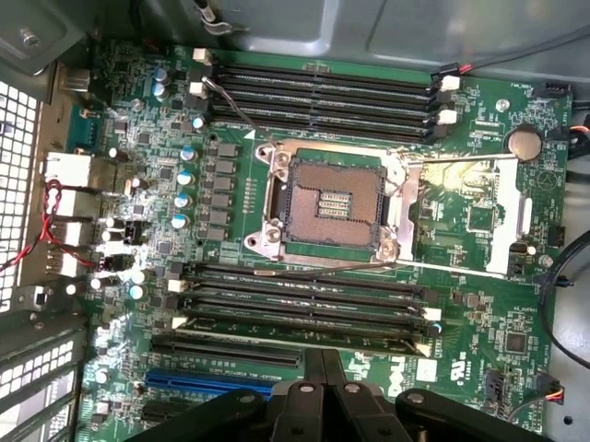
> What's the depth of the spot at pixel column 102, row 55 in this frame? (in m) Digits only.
0.229
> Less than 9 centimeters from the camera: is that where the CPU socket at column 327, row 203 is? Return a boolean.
False
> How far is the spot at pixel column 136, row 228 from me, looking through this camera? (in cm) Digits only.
21.8
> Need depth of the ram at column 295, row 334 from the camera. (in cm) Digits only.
20.9
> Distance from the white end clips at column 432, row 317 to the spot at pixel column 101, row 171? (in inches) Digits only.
8.2
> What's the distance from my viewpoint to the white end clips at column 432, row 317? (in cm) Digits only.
20.5
